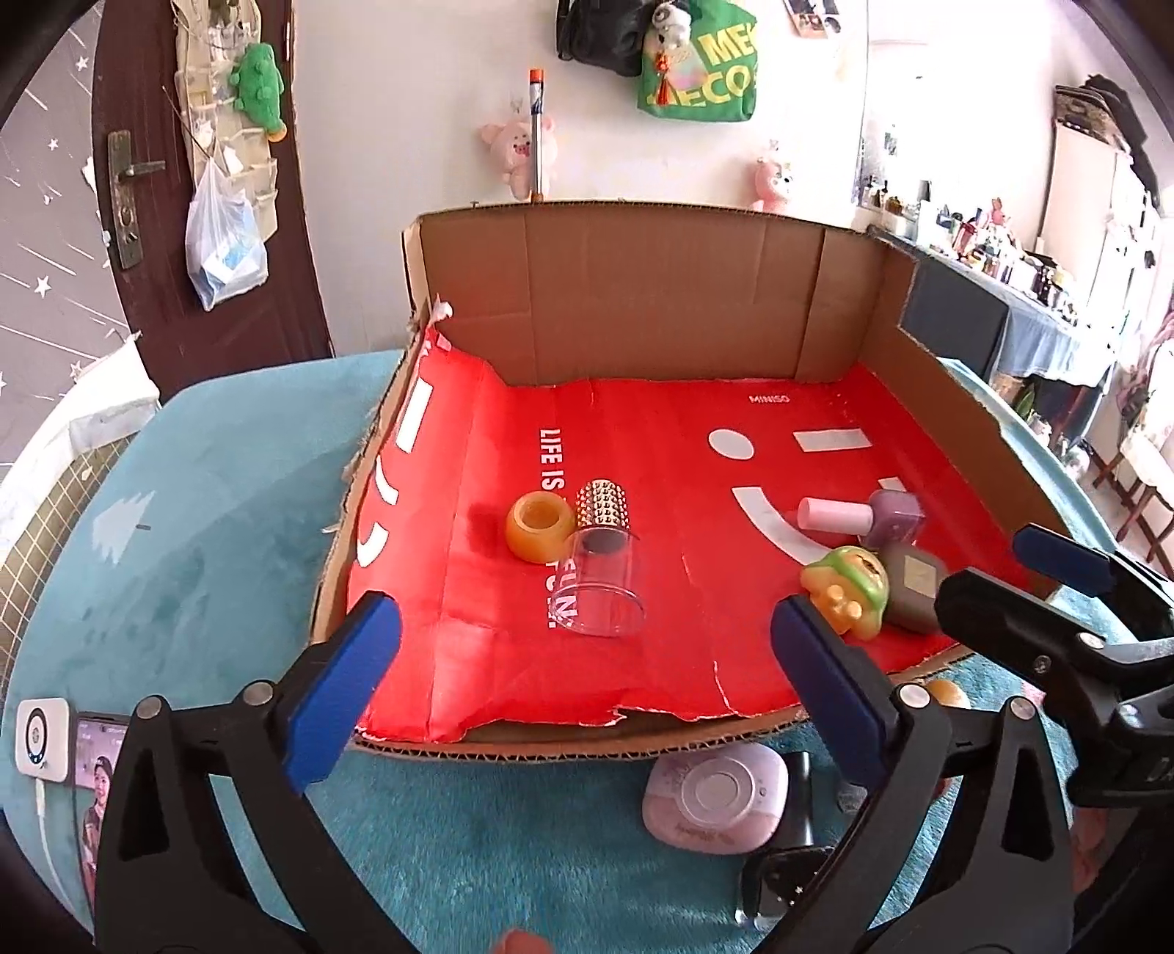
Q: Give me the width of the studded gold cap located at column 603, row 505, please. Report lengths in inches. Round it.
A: ~1 inch
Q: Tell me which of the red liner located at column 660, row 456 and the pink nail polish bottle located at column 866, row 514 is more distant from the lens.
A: The red liner
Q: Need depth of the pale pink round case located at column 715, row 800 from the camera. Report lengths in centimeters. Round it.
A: ~12 centimeters
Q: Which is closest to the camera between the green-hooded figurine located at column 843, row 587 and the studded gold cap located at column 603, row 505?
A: The green-hooded figurine
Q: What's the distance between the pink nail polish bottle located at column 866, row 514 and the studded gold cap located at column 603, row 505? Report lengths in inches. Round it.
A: ~6 inches
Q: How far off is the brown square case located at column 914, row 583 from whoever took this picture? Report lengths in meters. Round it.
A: ~0.18 meters
